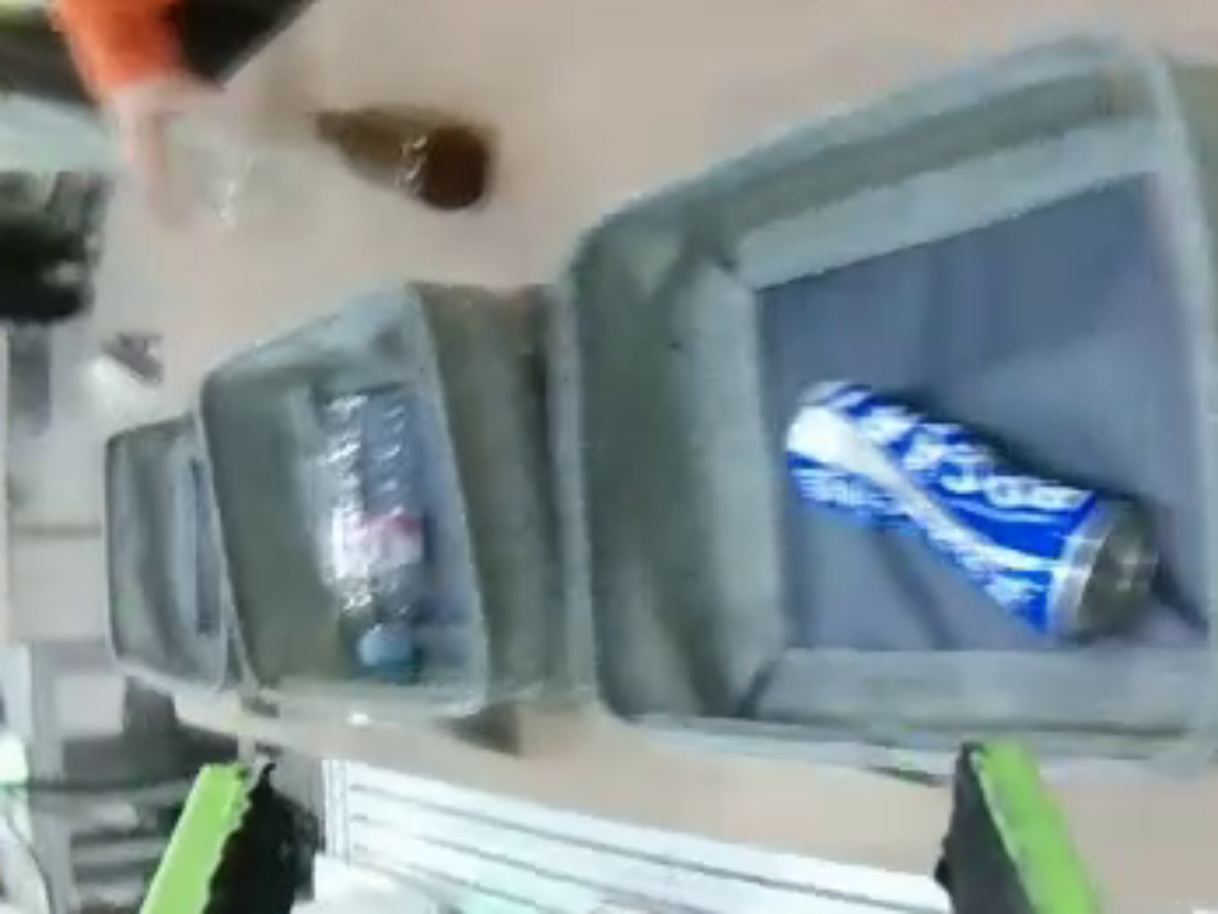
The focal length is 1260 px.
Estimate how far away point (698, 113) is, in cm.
59.8
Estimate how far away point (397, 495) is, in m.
0.803
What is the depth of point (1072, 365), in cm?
43.1
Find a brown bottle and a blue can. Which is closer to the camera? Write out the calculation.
Brown bottle: at (418, 152), depth ≈ 72.0 cm
Blue can: at (1062, 555), depth ≈ 39.0 cm
Comparison: 39.0 < 72.0
Closer: blue can
